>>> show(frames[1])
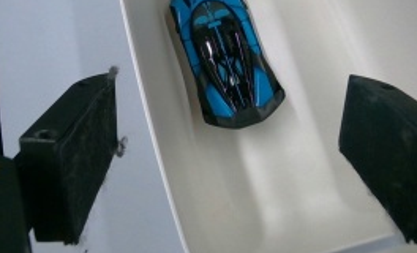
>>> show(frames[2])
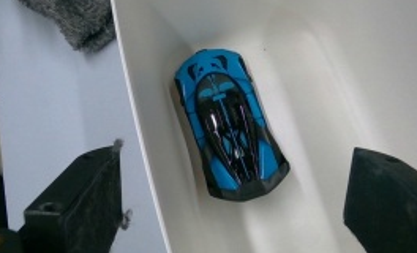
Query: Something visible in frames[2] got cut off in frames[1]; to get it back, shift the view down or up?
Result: Up.
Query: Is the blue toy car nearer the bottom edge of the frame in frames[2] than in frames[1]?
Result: Yes.
